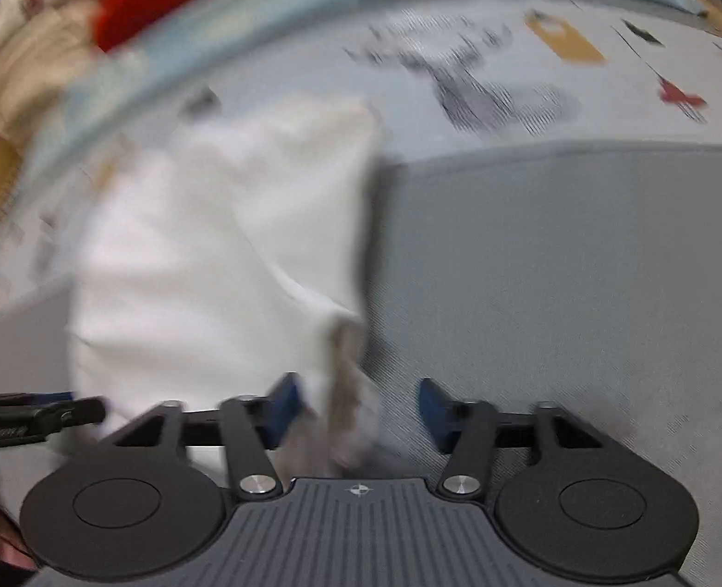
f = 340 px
The distance between the lens and the point at [305, 129] is 17.4 cm.
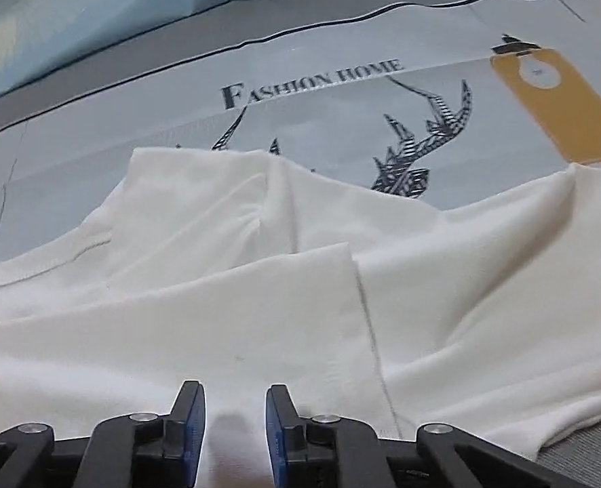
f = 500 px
The distance between the lens and the point at [519, 35] is 35.0 cm.
